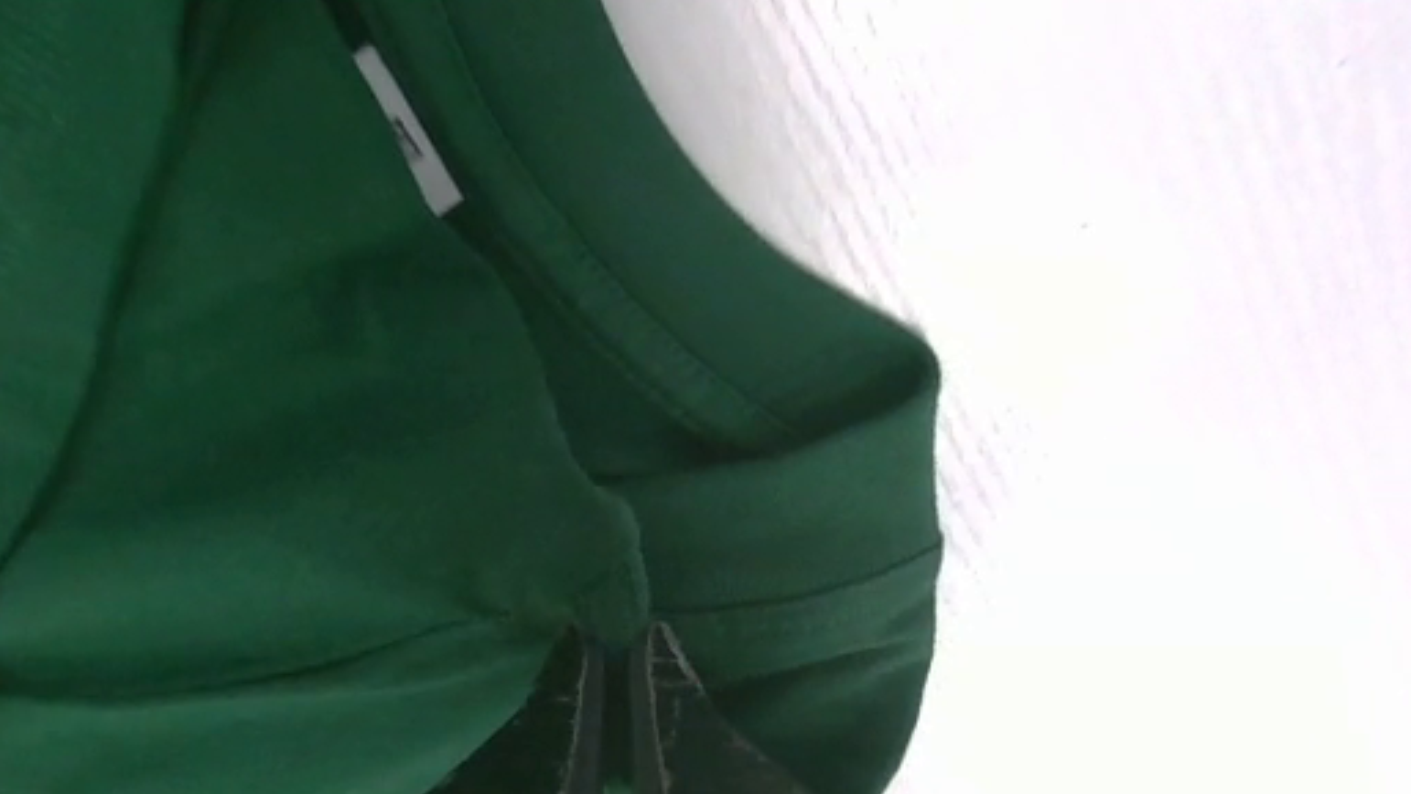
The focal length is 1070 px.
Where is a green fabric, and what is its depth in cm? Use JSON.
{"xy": [193, 479], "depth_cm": 17.8}
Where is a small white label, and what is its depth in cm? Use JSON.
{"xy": [432, 171], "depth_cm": 15.5}
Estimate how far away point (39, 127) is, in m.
0.149
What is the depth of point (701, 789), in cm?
8.8
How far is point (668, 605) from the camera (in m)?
0.183
